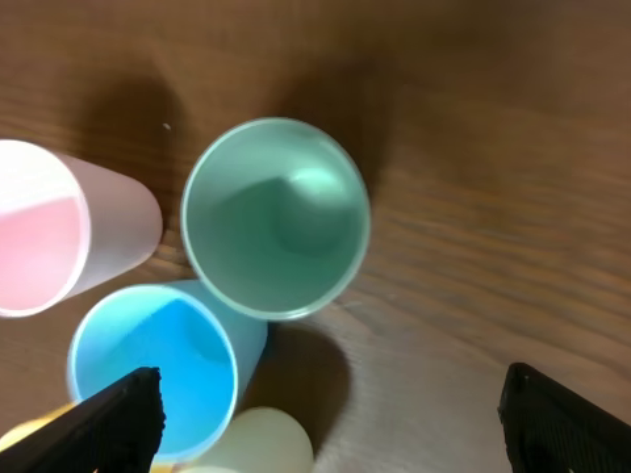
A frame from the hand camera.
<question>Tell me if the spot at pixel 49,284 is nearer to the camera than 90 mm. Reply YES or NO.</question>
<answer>NO.</answer>
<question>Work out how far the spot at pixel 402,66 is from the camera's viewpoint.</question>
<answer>24.0 cm.</answer>
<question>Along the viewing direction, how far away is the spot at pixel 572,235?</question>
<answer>23.1 cm.</answer>
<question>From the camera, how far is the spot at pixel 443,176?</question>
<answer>24.0 cm.</answer>
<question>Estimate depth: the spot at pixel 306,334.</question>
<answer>25.8 cm.</answer>
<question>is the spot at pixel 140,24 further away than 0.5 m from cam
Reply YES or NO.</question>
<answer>NO.</answer>
